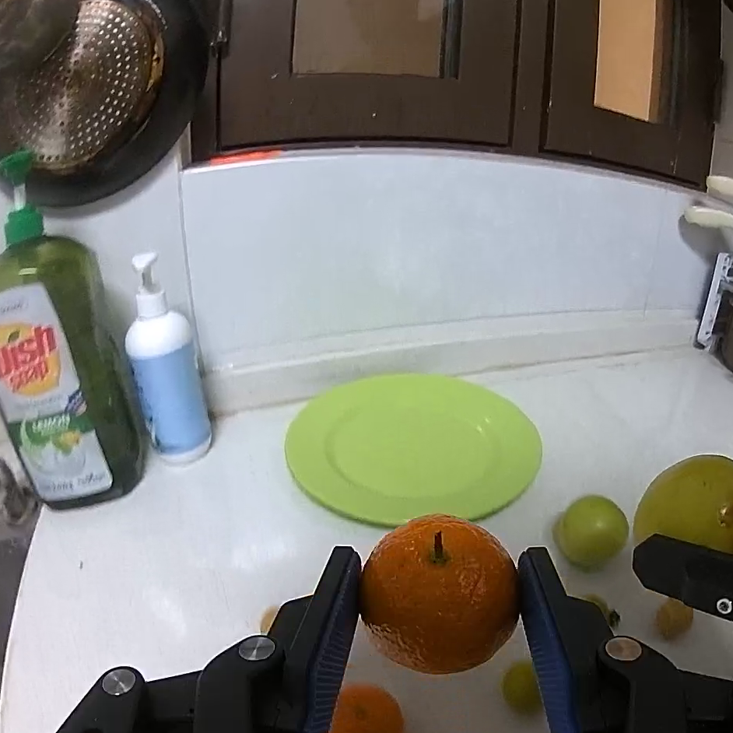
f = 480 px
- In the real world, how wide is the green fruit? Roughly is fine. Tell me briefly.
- 2 inches, roughly.
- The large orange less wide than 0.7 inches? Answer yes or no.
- No
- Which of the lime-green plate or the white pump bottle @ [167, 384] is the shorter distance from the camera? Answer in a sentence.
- I'd say the white pump bottle.
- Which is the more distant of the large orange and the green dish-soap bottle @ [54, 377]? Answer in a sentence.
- The green dish-soap bottle is the farther one.
